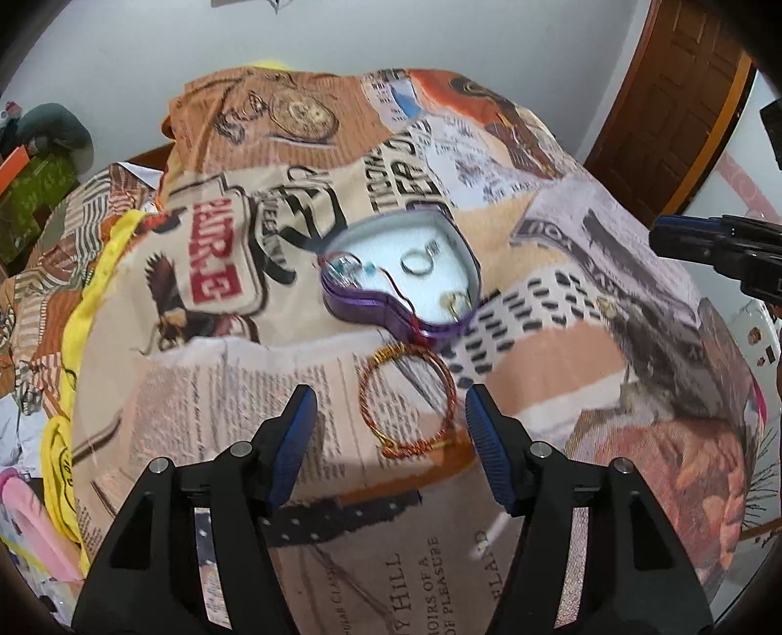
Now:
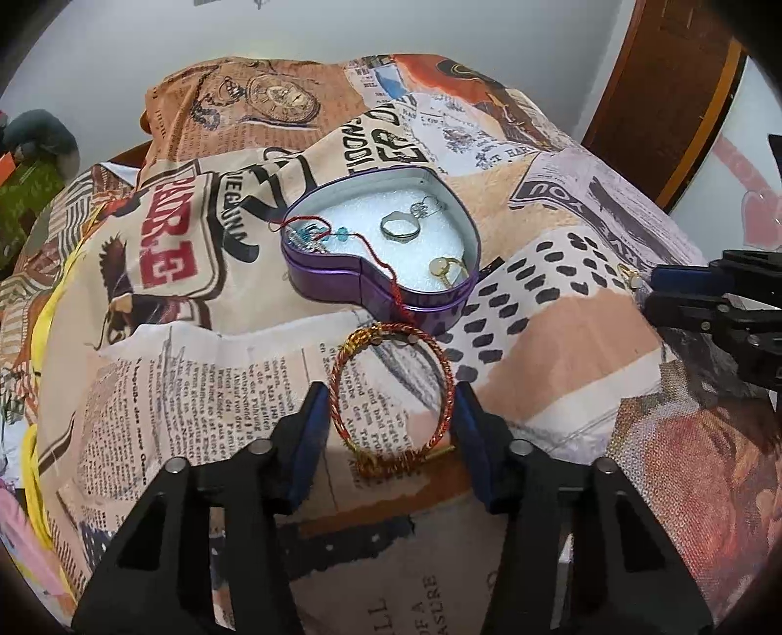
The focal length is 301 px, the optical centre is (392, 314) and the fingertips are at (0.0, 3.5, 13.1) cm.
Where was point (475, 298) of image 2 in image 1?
[475, 322]
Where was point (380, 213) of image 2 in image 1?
[401, 249]
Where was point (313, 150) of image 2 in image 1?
[339, 181]
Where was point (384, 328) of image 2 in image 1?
[403, 347]
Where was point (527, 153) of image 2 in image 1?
[529, 189]
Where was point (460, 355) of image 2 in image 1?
[460, 368]
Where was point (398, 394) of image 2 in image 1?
[412, 396]
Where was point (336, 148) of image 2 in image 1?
[360, 180]
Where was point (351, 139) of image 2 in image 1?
[373, 171]
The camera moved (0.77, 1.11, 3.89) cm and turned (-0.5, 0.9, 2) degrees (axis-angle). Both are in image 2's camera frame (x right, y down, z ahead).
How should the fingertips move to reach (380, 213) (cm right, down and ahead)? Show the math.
In image 1: (401, 249)
Lens distortion: too large to triangulate
Depth by eye ≈ 16.0 cm
Right of the camera ≈ -0.6 cm
Down from the camera ≈ -5.6 cm
From the fingertips = (right, down, depth) - fingertips = (-0.6, -5.6, 16.0) - (0.0, 3.5, 13.1) = (-0.6, -9.1, 2.9) cm
Would closing now pinch that exact spot? no
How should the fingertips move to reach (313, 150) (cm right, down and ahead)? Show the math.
In image 1: (339, 181)
Lens distortion: too large to triangulate
Depth by eye ≈ 20.7 cm
Right of the camera ≈ -6.3 cm
Down from the camera ≈ -13.0 cm
From the fingertips = (right, down, depth) - fingertips = (-6.3, -13.0, 20.7) - (0.0, 3.5, 13.1) = (-6.3, -16.5, 7.6) cm
Would closing now pinch that exact spot? no
